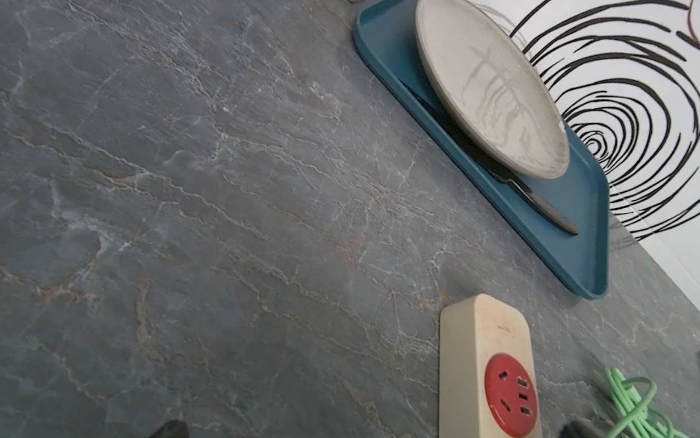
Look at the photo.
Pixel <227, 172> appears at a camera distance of 19.3 centimeters.
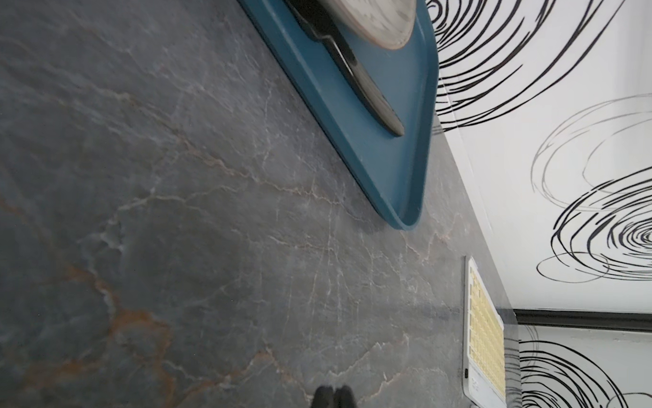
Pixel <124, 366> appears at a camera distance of 7.9 centimeters.
